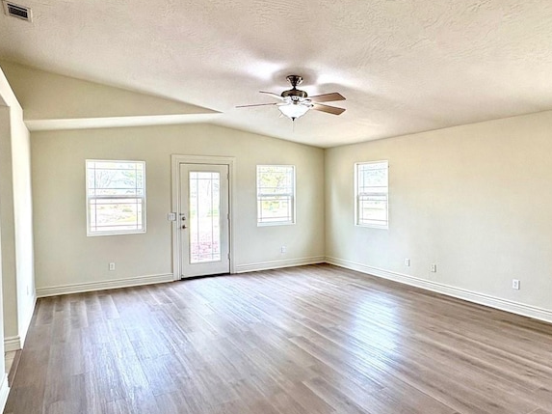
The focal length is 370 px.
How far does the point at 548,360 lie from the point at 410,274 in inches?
105

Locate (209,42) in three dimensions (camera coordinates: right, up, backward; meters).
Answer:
(-0.58, 1.42, -3.23)

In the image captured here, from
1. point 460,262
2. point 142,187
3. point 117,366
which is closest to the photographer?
point 117,366

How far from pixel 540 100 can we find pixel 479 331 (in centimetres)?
247

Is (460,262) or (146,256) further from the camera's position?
(146,256)

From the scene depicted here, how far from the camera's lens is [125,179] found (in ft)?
19.4

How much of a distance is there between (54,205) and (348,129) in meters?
4.52

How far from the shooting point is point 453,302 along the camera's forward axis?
489cm

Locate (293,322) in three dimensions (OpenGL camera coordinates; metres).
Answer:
(0.19, -1.30, -4.19)

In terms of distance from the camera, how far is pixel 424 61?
10.4 ft

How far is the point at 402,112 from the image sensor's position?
15.5ft

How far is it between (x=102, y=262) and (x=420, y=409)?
490cm

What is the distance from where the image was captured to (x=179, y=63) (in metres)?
3.78

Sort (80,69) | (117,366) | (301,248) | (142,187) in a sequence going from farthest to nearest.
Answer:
(301,248) → (142,187) → (80,69) → (117,366)

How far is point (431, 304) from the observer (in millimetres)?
4806

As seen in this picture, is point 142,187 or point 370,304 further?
point 142,187

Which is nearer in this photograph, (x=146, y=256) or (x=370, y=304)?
(x=370, y=304)

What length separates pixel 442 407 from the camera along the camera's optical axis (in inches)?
98.1

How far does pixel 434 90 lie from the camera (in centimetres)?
383

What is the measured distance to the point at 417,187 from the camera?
571cm

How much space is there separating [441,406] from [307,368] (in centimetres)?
103

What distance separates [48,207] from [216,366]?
12.3 ft

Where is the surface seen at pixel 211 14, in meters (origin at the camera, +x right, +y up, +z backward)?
(-0.48, 1.43, -2.78)
